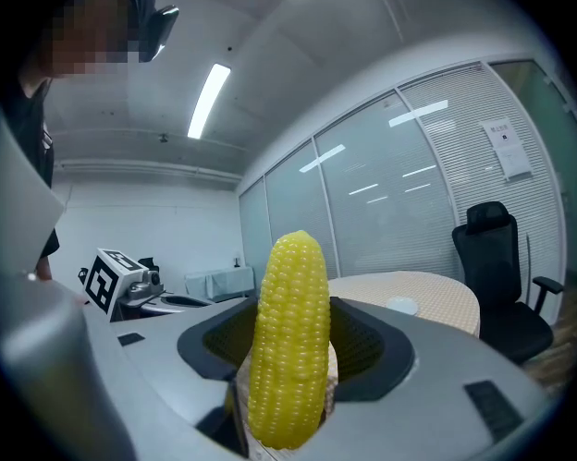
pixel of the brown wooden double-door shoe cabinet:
brown wooden double-door shoe cabinet not found
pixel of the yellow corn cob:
(289, 339)
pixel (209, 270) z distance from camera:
2.60 metres
